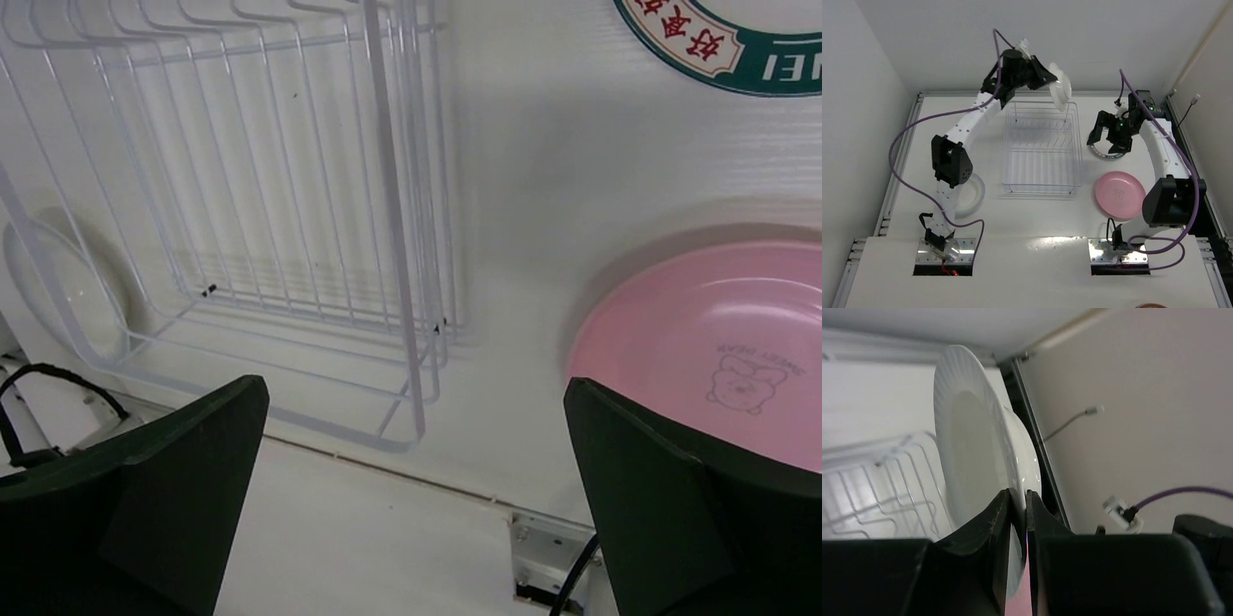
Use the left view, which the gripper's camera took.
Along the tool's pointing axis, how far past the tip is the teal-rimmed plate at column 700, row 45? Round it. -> Around 15 cm
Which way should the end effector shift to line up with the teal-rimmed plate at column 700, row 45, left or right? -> Right
